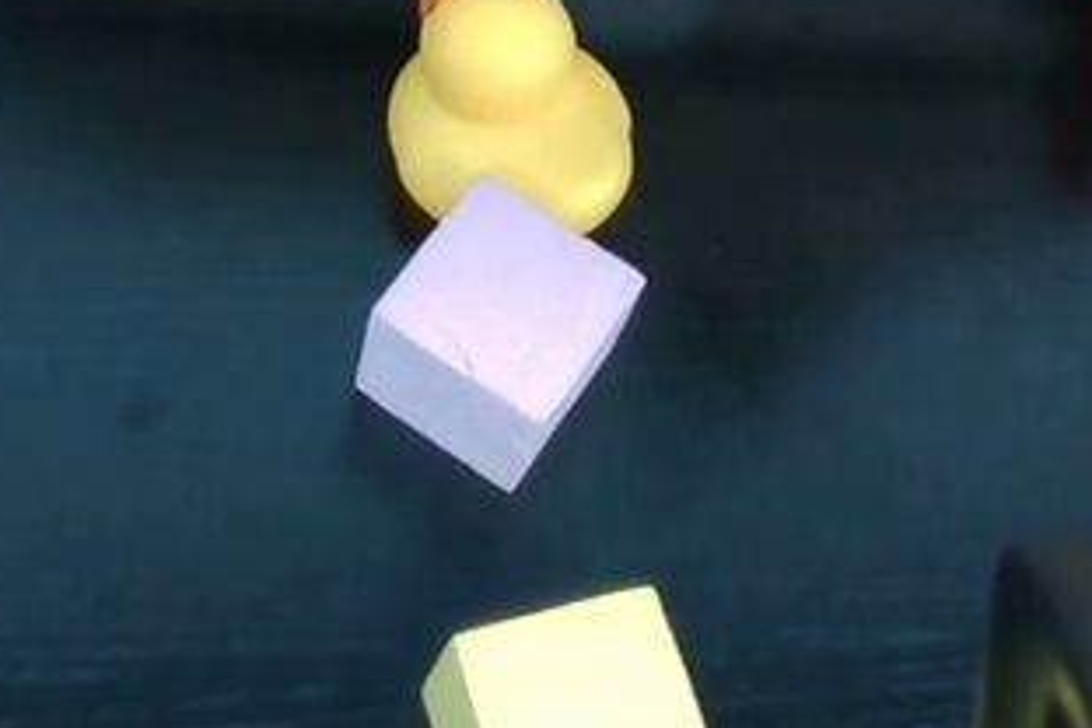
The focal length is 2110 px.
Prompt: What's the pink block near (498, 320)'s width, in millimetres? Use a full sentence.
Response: In reality, the pink block near (498, 320) is 38 mm wide.

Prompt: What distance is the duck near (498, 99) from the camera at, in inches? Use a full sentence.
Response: In this image, the depth of the duck near (498, 99) is roughly 16.0 in.

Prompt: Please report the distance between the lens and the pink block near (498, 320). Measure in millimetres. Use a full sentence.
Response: The pink block near (498, 320) appears at a camera distance of 380 mm.

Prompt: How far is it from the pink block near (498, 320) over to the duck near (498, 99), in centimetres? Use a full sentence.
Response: The direct distance between the pink block near (498, 320) and the duck near (498, 99) works out to 4.9 cm.

